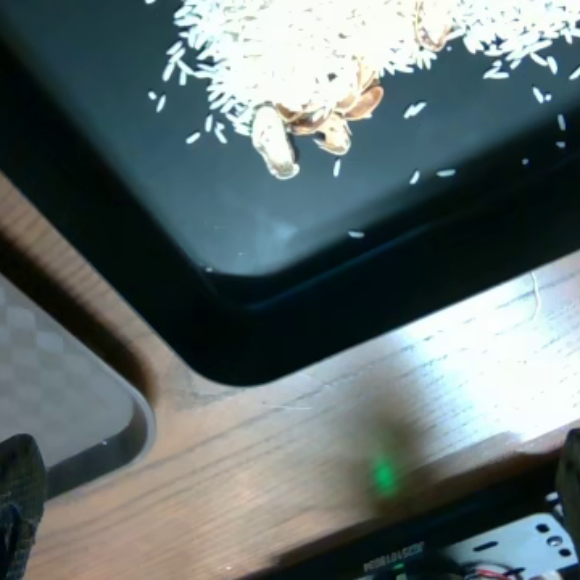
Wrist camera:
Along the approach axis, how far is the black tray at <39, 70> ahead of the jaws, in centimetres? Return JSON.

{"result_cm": 12.1}

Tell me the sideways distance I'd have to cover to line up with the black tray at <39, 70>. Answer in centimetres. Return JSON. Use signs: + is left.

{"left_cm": 8.7}

